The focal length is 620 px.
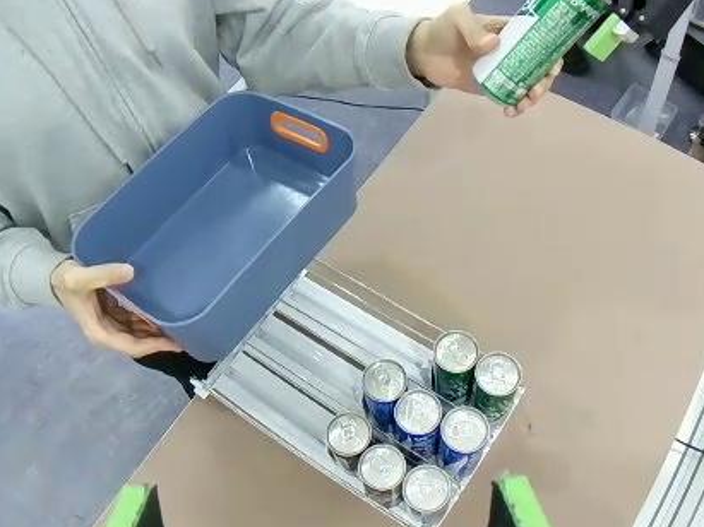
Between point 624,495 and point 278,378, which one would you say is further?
point 278,378

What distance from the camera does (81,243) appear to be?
60.5cm

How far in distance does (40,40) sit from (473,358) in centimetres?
57.9

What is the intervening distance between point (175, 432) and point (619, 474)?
603mm

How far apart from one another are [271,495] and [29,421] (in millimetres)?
1415

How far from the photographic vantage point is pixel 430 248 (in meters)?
0.915

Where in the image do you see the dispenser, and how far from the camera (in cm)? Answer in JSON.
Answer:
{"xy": [295, 319], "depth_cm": 87.4}

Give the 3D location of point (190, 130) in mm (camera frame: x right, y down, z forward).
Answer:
(-182, -153, 676)

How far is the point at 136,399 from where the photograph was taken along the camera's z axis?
70.75 inches

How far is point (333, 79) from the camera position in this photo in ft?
2.287

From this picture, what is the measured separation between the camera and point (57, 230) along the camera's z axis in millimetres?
691

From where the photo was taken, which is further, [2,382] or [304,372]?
[2,382]

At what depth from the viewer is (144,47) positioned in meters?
0.639

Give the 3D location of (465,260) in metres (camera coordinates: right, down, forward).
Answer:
(0.167, -0.005, 0.899)

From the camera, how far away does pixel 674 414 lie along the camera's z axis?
747mm

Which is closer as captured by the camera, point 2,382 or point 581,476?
point 581,476

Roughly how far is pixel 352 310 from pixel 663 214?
0.525 m

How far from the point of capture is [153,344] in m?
0.598
